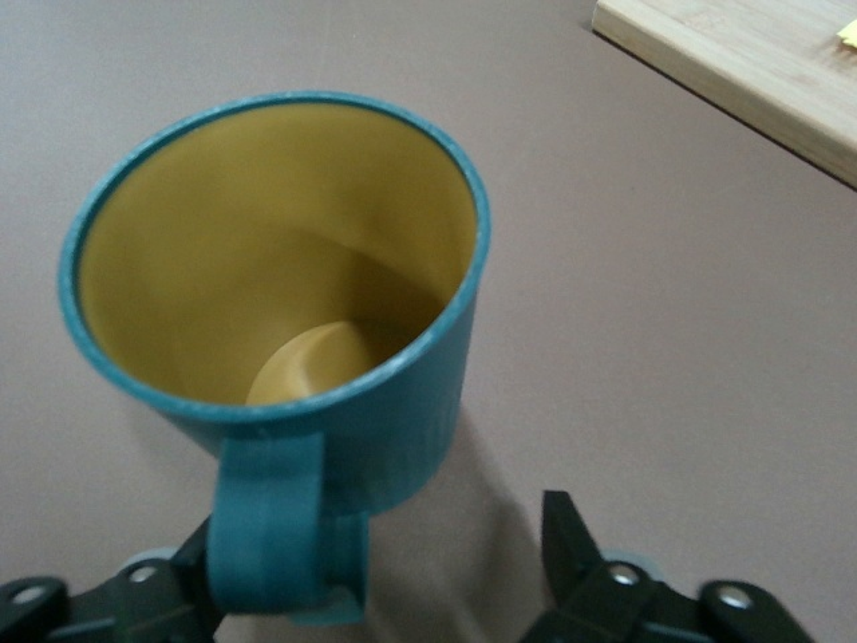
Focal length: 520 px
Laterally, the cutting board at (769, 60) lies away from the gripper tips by 18.9cm to the right.
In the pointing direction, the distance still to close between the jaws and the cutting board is 12.7cm.
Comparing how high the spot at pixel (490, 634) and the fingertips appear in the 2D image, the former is lower.
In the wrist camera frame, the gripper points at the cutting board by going up.
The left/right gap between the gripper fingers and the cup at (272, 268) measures 3.9cm to the left.
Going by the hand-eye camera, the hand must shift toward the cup up.
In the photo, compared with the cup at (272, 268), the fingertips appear lower.
